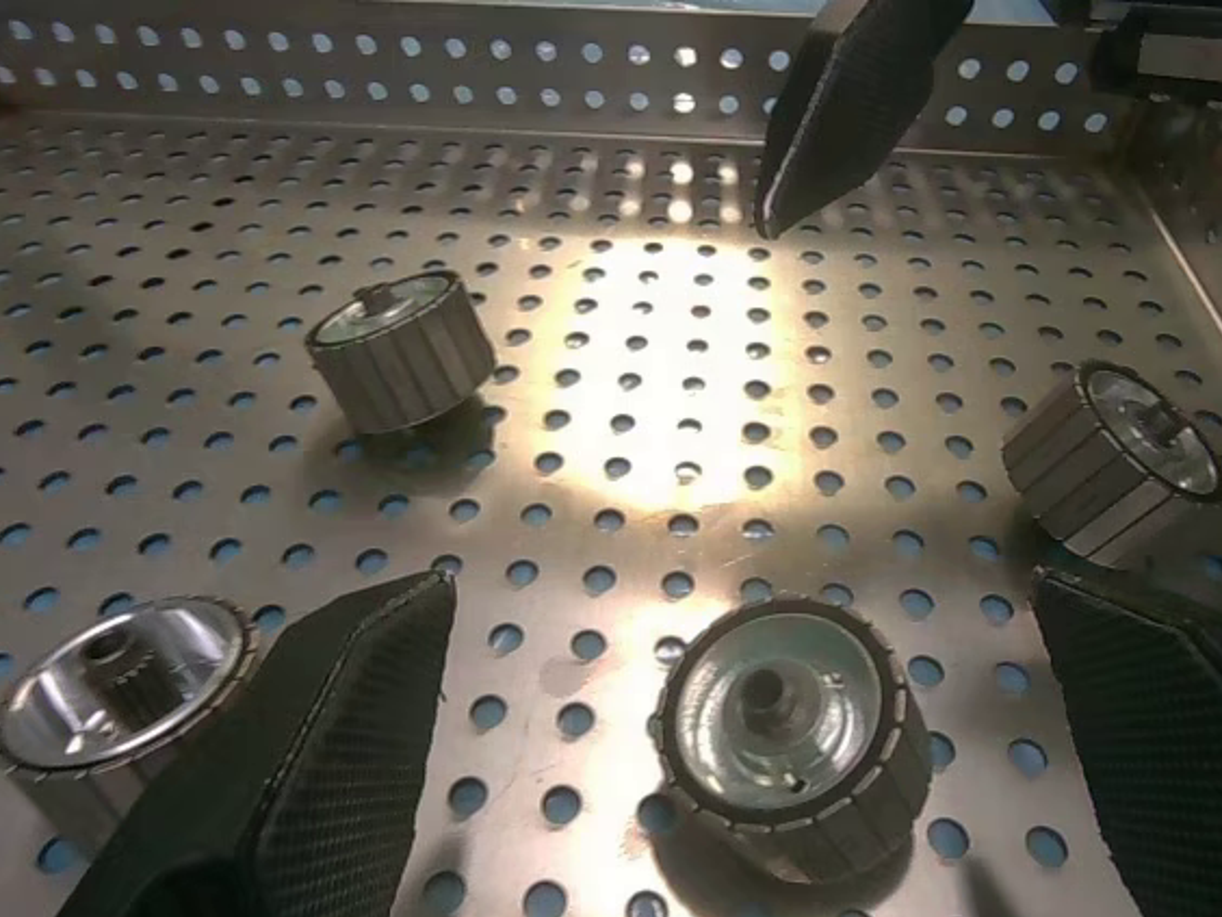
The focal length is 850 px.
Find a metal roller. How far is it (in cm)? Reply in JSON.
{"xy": [1110, 465], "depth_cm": 14.9}
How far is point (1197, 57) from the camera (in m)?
0.139
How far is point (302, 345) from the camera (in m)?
0.213
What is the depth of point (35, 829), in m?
0.131
